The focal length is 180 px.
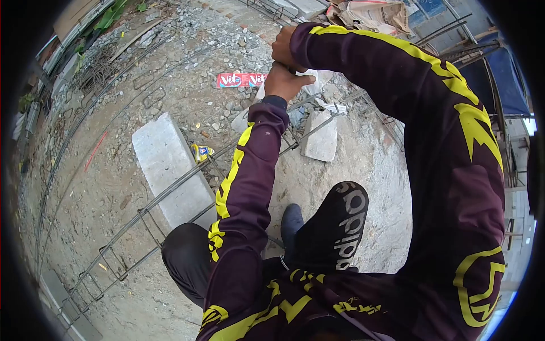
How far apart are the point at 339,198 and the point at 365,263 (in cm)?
73.0

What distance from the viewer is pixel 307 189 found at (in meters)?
0.745

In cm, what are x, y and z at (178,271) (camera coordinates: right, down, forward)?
(-19.2, 19.1, 27.0)

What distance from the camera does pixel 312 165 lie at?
2.460 feet

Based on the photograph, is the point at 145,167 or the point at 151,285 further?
the point at 151,285

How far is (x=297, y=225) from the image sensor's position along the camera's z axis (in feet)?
2.266

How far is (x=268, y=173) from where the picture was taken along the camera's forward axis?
0.296 metres

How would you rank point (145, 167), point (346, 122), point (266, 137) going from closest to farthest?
point (266, 137)
point (145, 167)
point (346, 122)

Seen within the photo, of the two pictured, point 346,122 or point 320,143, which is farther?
point 346,122

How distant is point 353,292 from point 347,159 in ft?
2.214

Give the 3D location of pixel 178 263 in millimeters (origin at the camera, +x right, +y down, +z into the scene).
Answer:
(-186, 169, 268)

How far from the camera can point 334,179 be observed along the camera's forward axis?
2.520 feet

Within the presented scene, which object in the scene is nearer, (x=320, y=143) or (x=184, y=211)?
(x=184, y=211)

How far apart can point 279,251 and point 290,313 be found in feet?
1.705

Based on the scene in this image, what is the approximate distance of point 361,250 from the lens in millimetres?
827

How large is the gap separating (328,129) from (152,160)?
0.668 meters

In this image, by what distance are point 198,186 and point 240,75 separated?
21.03 inches

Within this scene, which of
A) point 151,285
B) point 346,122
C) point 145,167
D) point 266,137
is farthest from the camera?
point 346,122

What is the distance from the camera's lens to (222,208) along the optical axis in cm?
27.5

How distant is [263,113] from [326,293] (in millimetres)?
289

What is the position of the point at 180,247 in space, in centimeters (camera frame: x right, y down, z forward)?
(-17.8, 13.6, 27.3)

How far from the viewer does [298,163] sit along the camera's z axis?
0.737 meters

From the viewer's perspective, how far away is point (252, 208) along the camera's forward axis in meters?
0.279
